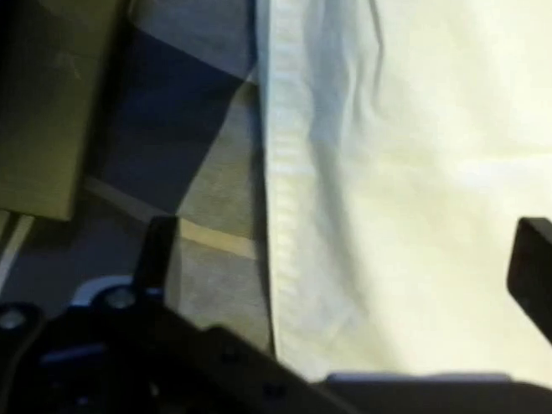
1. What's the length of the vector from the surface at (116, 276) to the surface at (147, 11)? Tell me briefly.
About 12.4 centimetres, straight-line.
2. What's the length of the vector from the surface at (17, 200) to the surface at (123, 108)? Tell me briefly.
About 6.1 centimetres, straight-line.
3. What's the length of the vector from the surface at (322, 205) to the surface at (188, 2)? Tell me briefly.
About 10.5 centimetres, straight-line.
